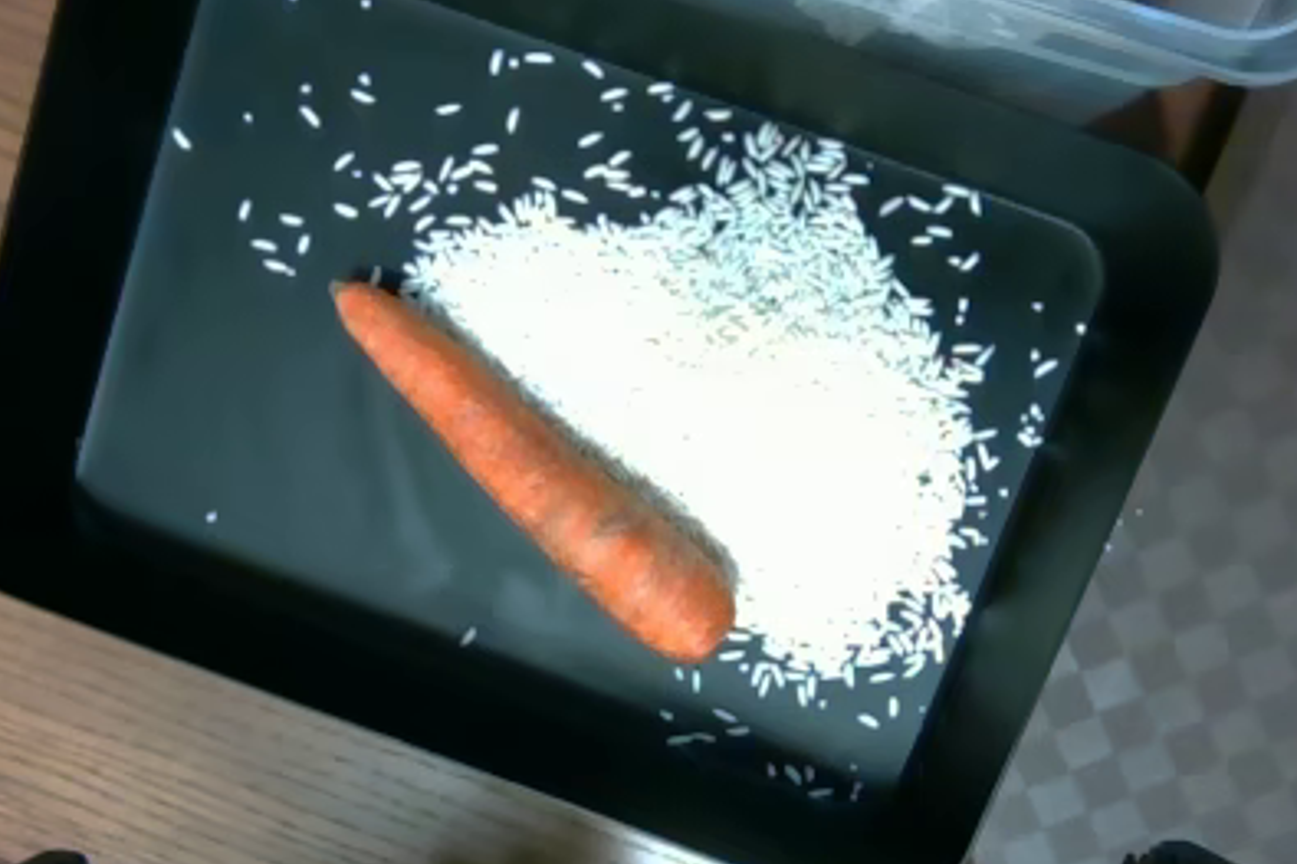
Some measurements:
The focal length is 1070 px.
When the carrot is moved to the black tray at x=83, y=530, does it go right or left in the photo?
Left.
With an aperture of 0.012 metres, is the gripper too narrow for the carrot?
Yes.
